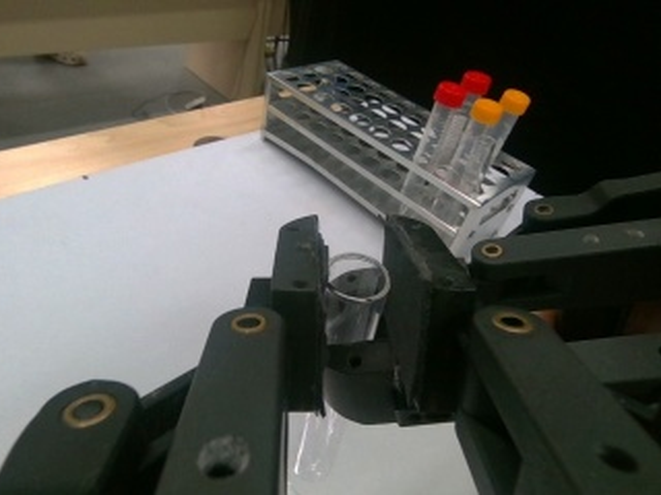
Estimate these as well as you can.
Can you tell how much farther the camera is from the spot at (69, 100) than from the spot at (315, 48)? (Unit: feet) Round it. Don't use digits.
One foot.
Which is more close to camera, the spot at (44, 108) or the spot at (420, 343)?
The spot at (420, 343).
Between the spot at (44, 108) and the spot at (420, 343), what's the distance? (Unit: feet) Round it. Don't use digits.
Seven feet.
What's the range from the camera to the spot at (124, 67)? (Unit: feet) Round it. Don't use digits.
Seven feet.
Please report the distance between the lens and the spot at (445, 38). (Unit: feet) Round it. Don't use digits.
Four feet.
